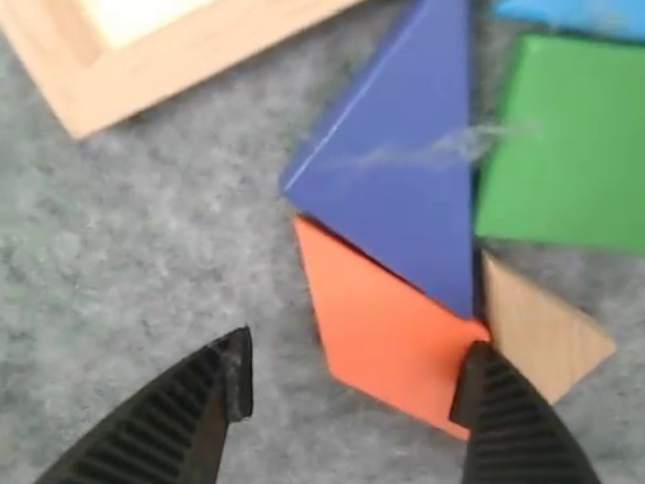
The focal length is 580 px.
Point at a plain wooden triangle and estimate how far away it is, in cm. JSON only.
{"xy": [541, 334], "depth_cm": 11.4}
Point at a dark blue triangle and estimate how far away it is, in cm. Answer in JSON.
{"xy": [398, 194], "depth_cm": 10.3}
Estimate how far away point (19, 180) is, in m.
0.115
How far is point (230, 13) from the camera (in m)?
0.090
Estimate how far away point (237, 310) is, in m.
0.125
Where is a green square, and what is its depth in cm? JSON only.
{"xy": [583, 142], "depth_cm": 9.7}
